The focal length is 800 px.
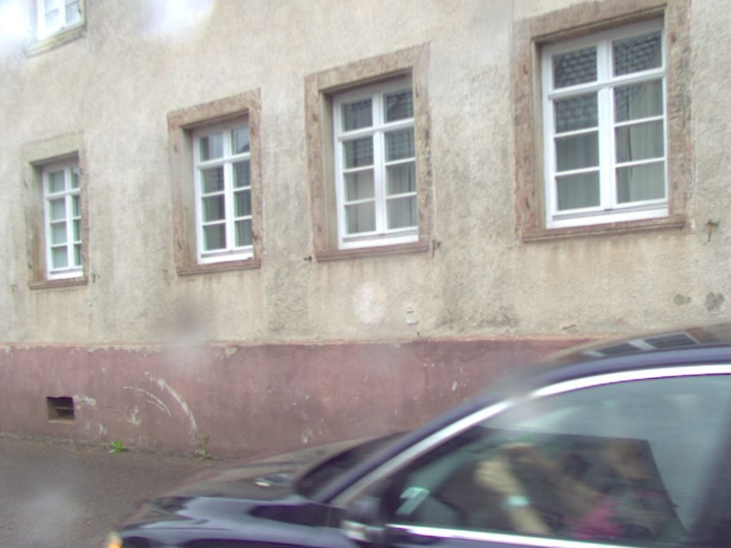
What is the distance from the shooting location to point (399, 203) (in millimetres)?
7794

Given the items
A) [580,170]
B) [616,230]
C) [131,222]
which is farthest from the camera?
[131,222]

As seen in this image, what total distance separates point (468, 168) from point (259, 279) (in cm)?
250

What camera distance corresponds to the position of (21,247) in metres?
10.6

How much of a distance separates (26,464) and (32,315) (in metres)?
2.27

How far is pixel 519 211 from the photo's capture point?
6394 millimetres

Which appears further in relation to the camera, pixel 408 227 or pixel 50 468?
pixel 50 468

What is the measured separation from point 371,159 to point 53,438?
17.6 ft

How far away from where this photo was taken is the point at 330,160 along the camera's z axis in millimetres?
7670

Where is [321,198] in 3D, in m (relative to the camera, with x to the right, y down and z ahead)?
(-0.41, -0.68, 7.61)

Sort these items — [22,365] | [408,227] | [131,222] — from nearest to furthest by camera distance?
[408,227] → [131,222] → [22,365]

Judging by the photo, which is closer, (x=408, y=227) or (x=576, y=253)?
(x=576, y=253)

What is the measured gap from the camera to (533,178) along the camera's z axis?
6348 mm

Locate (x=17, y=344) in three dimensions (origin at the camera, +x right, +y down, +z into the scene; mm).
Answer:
(-4609, 918, 10675)

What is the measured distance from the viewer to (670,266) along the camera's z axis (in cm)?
567

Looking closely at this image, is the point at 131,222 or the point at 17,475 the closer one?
the point at 17,475

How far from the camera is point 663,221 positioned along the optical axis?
18.7ft

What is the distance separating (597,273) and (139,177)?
5.39 meters

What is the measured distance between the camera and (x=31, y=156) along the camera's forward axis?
1047 cm

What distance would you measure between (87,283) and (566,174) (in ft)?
19.6

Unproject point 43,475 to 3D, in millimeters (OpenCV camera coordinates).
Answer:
(-3274, 1997, 8102)

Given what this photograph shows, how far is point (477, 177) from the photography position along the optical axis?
662 centimetres

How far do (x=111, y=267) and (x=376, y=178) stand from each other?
3455 millimetres
